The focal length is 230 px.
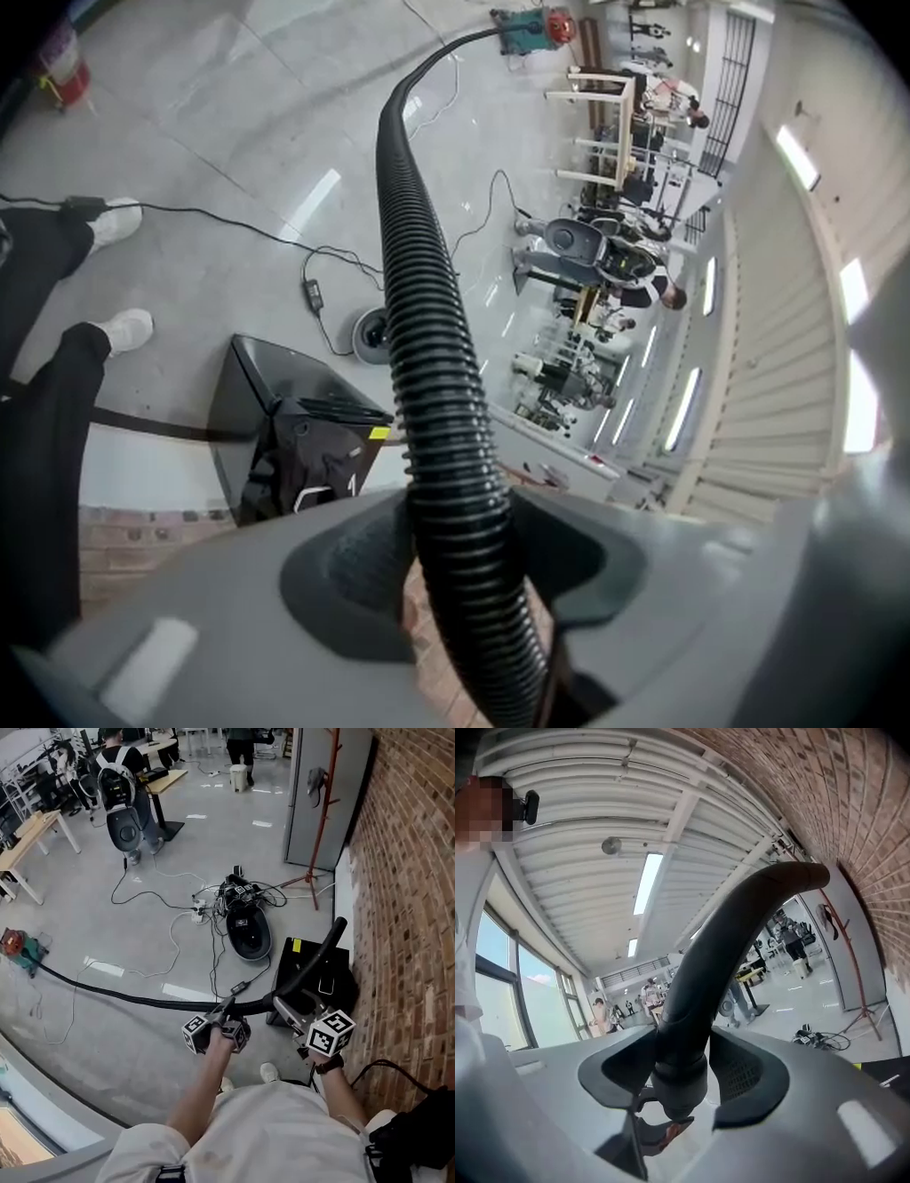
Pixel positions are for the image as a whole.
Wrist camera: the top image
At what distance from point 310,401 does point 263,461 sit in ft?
0.537

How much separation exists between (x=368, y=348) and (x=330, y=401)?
0.574m

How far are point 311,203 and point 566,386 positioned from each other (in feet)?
11.423

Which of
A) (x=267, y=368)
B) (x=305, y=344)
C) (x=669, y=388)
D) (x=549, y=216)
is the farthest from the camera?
(x=669, y=388)

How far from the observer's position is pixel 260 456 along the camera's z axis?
0.376 meters

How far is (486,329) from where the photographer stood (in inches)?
86.42

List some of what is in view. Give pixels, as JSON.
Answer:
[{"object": "vacuum", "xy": [526, 27]}, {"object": "hose", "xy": [421, 336]}]

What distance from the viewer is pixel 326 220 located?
2.351 ft

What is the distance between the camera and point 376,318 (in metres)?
1.074

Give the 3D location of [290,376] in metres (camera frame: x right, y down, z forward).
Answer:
(-0.448, 0.030, 0.556)

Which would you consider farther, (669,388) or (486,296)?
(669,388)

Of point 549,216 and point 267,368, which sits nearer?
point 267,368

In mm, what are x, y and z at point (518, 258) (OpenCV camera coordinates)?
(602, -1026, 2091)

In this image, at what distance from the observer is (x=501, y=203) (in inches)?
61.04

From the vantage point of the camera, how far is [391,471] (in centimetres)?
122.7

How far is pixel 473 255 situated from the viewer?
1.545 meters

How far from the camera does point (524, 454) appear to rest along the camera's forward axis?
1544 millimetres

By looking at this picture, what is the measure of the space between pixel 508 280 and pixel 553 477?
176.5 centimetres
